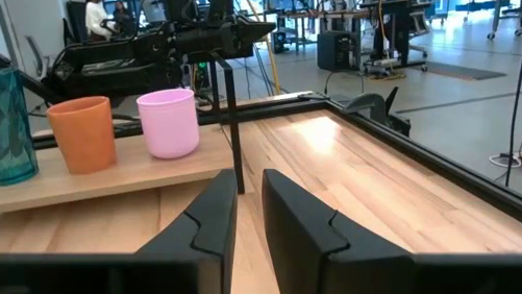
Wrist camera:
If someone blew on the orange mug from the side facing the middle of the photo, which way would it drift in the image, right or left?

left

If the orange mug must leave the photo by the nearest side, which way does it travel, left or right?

left

